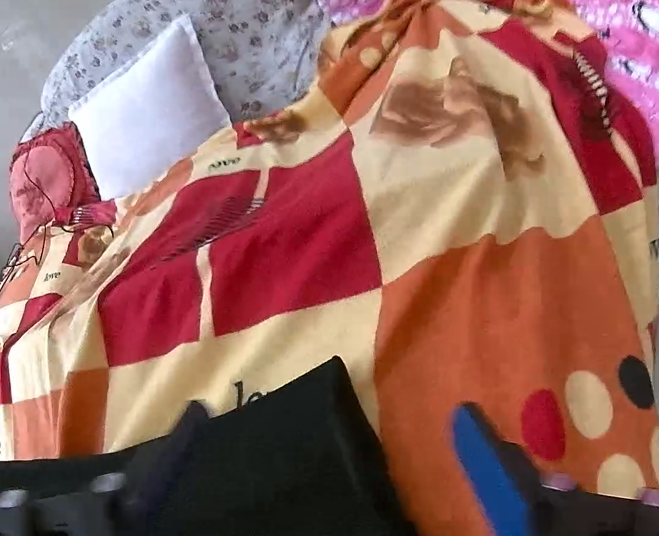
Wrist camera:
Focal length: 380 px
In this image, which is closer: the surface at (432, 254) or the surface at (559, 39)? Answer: surface at (432, 254)
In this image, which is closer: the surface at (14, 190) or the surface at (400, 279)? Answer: surface at (400, 279)
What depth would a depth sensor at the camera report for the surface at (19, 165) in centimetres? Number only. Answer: 72.8
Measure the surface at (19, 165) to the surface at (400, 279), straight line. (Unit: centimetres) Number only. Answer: 105.0
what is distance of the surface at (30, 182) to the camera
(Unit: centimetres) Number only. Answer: 73.1
